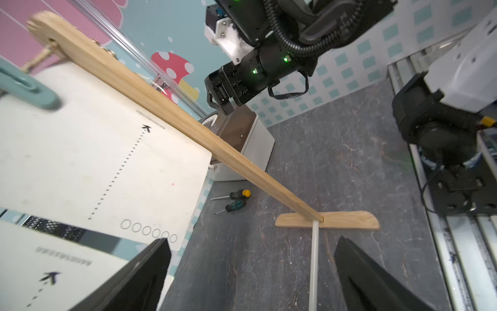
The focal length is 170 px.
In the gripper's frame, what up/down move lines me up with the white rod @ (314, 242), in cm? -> 22.1 cm down
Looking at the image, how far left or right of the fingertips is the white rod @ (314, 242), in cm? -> 12.8 cm to the right
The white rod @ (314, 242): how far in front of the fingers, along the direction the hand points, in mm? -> Roughly 170 mm
